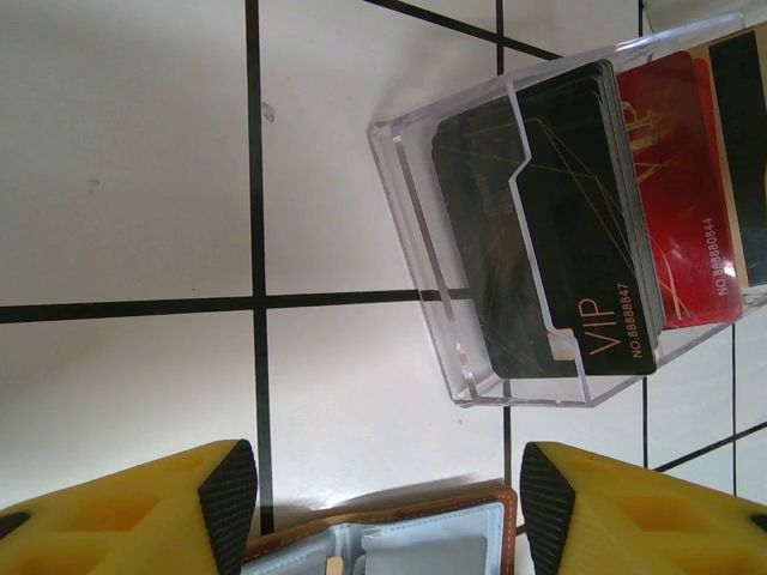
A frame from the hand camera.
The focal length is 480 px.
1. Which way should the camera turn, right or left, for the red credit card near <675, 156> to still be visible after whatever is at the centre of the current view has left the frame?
Right
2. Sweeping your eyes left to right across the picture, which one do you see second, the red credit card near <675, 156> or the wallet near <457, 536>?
The red credit card
